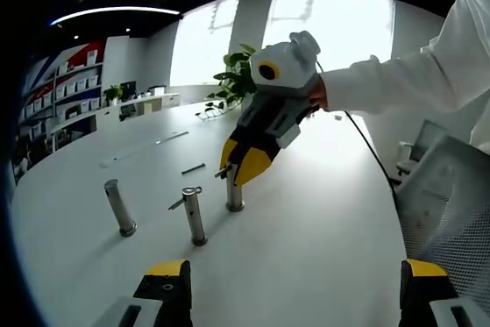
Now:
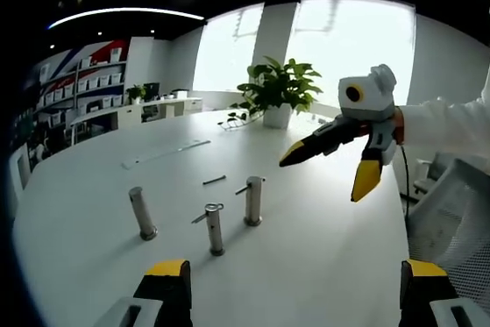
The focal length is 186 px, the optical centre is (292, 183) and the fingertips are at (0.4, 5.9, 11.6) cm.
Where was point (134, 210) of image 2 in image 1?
[111, 205]
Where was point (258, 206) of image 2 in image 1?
[239, 191]
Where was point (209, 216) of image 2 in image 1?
[187, 201]
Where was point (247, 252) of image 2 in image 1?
[232, 239]
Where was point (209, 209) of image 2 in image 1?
[185, 193]
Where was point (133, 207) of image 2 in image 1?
[110, 202]
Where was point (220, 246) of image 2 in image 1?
[202, 235]
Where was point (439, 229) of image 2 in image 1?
[425, 209]
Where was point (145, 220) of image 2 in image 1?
[123, 215]
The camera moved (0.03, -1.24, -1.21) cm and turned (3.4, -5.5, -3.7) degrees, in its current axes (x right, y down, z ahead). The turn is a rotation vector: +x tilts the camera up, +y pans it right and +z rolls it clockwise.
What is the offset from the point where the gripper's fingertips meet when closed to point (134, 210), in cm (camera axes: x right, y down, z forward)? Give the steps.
Same point in image 1: (111, 205)
Lens distortion: too large to triangulate
Estimated depth ≈ 15.6 cm
Right of the camera ≈ -18.3 cm
Down from the camera ≈ 3.2 cm
From the fingertips = (right, down, depth) − fingertips = (-18.3, 3.2, 15.6) − (0.4, 5.9, 11.6) = (-18.7, -2.7, 4.0) cm
Between the fingers? no
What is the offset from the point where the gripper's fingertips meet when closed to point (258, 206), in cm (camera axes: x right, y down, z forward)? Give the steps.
Same point in image 1: (239, 191)
Lens distortion: small
Without the rotation = (239, 191) rotated by (-3.4, 5.5, 3.7) degrees = (257, 199)
Disparity in y = 199 − 206 = -7 px, too small to triangulate
Estimated depth ≈ 23.8 cm
Right of the camera ≈ -4.5 cm
Down from the camera ≈ 3.0 cm
From the fingertips = (right, down, depth) − fingertips = (-4.5, 3.0, 23.8) − (0.4, 5.9, 11.6) = (-4.9, -2.9, 12.2) cm
Between the fingers? no
